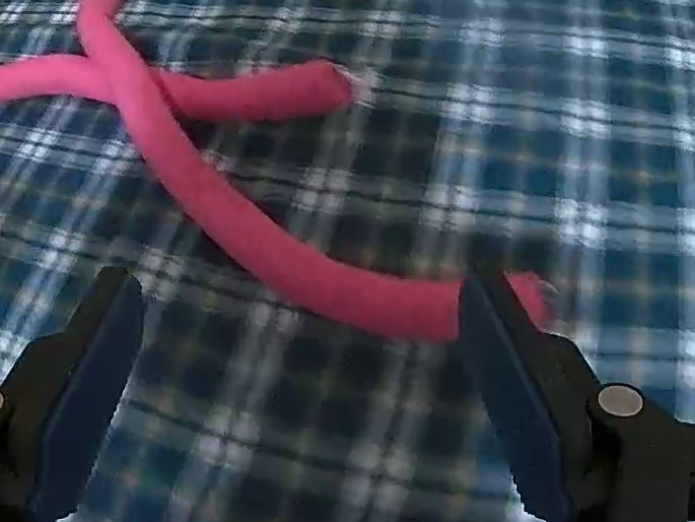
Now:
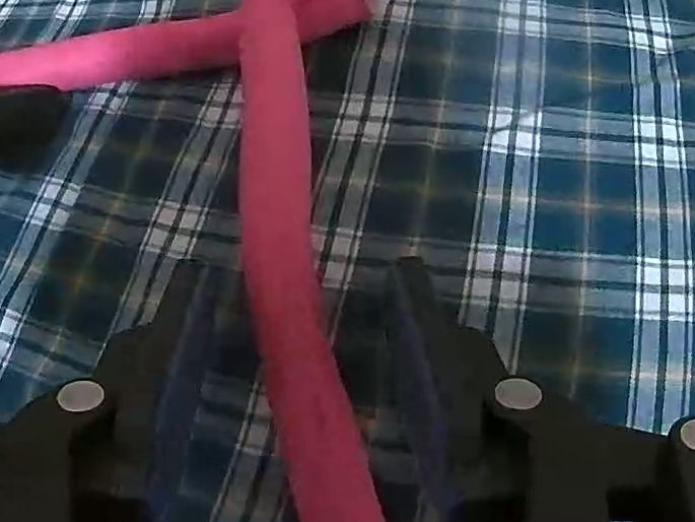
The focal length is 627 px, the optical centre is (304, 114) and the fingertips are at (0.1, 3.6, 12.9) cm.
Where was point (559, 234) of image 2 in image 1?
[615, 314]
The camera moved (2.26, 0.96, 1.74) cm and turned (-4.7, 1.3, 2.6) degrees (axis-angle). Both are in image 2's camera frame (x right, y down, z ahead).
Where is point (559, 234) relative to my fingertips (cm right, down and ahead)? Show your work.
In image 1: (615, 314)
Lens distortion: too large to triangulate
Depth ≈ 12.9 cm
Right of the camera ≈ 5.6 cm
Down from the camera ≈ 2.7 cm
Offset = (right, down, depth) - fingertips = (5.6, 2.7, 12.9) - (0.1, 3.6, 12.9) = (5.5, -0.9, 0.0) cm
Would closing now pinch that exact spot? no
